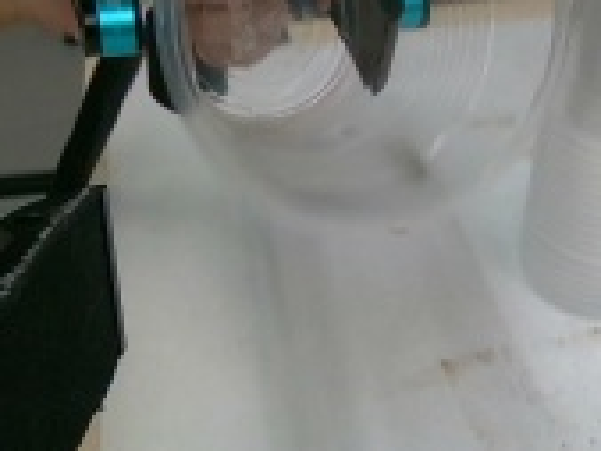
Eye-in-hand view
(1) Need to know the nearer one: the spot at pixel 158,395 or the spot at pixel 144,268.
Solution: The spot at pixel 158,395
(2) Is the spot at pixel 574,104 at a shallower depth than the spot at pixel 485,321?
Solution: Yep
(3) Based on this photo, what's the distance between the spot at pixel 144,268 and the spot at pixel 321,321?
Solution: 96 mm
